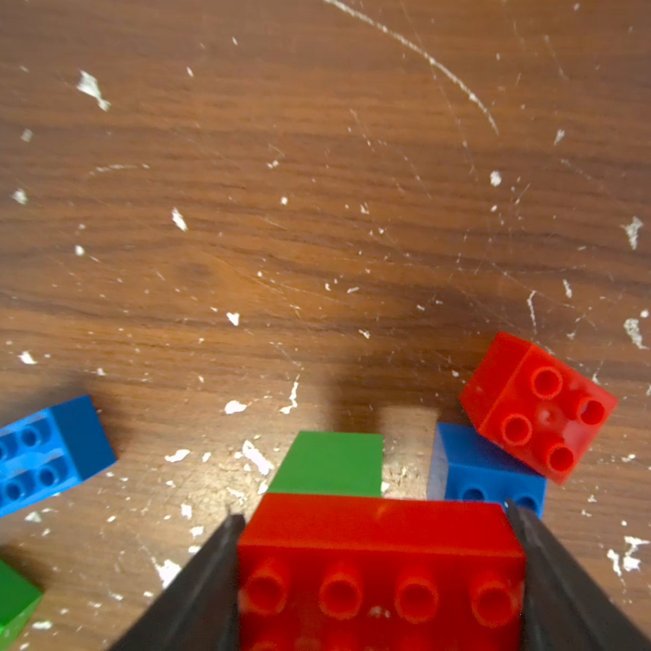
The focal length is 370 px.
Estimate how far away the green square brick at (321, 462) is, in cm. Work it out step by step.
Physical size ≈ 3.1 cm
Edges: (282, 461), (381, 465)
Apparent size = sqrt((381 - 282)^2 + (465 - 461)^2) = 99 px
Depth = focal length * physical size / apparent size = 370 * 3.1 / 99 = 11.6 cm
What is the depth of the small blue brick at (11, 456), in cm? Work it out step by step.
Physical size ≈ 3.1 cm
Edges: (0, 429), (32, 503)
Apparent size = sqrt((32 - 0)^2 + (503 - 429)^2) = 81 px
Depth = focal length * physical size / apparent size = 370 * 3.1 / 81 = 14.2 cm
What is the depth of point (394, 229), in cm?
14.9
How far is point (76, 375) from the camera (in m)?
0.16
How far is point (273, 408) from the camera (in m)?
0.16
